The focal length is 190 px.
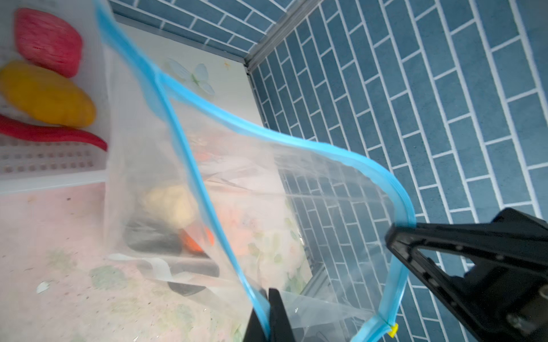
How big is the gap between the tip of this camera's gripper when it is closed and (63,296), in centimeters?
32.0

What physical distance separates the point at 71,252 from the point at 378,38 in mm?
714

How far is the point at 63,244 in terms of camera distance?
0.851 ft

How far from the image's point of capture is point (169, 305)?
1.103 feet

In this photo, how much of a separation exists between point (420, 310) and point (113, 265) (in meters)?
0.755

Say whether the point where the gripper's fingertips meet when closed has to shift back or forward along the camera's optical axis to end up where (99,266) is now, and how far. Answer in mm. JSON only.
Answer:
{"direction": "forward", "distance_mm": 186}

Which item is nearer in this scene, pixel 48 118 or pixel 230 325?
pixel 48 118

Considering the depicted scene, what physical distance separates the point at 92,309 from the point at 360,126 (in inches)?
25.56

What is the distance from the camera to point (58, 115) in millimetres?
248

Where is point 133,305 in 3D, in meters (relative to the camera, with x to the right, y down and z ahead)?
(-0.209, 0.174, 0.299)

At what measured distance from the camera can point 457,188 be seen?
0.441 m

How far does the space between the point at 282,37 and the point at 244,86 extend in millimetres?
186

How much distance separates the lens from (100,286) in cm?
27.7

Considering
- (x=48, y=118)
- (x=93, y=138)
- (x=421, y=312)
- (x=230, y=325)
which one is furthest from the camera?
(x=421, y=312)

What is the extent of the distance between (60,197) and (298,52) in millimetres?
641

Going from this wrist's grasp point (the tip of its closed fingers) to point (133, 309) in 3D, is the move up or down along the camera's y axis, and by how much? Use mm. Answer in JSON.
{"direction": "down", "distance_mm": 129}

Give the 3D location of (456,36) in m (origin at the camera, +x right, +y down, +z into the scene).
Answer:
(0.387, -0.286, 0.393)

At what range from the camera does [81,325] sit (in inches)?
10.06

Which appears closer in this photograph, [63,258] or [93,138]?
[63,258]

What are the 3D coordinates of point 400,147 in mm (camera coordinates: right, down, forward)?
(338, -90, 487)

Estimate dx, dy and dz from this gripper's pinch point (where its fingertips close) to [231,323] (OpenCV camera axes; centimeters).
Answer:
(-7.5, 22.4, 31.8)

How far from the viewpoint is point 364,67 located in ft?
1.631

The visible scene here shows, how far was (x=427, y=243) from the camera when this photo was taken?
0.134 meters

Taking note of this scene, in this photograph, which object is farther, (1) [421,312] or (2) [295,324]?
(1) [421,312]

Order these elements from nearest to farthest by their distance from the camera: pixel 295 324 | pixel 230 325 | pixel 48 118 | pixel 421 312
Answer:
pixel 295 324
pixel 48 118
pixel 230 325
pixel 421 312

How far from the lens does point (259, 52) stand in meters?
0.646

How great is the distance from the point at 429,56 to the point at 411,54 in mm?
34
